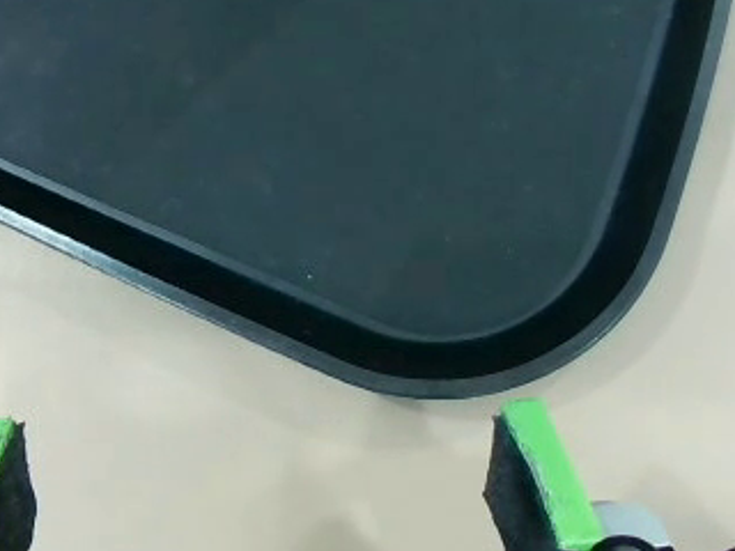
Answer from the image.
How far do you reckon the surface at column 67, row 12 is from the surface at column 336, row 125 (inches)?
Answer:
3.6
dist the surface at column 1, row 510 to the surface at column 233, row 281 (inches)?
Answer:
4.0
Guess how far the surface at column 67, row 12 is from the lens. Give it in inches.
Answer:
9.0
Identify whichever of the surface at column 1, row 398 and the surface at column 1, row 510 lies farther from the camera.
Answer:
surface at column 1, row 398
At what distance from the camera does the surface at column 648, row 24 appear (inches)?
Answer:
8.2
How far into the scene is the surface at column 233, row 281, counting from the camera (inches)?
Answer:
8.1
What's the depth of the surface at column 336, row 125 in this frame (inches)?
Answer:
8.4
